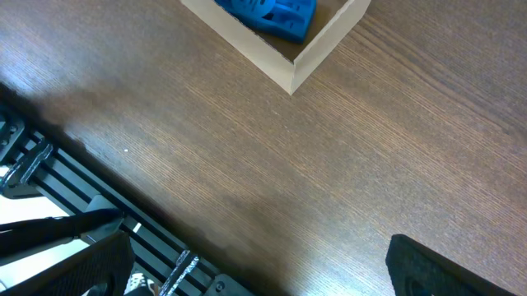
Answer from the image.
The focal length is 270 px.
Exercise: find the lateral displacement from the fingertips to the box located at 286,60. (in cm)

Best guess: 2.1 cm to the right.

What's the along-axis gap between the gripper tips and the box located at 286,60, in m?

The box located at 286,60 is 0.180 m ahead.

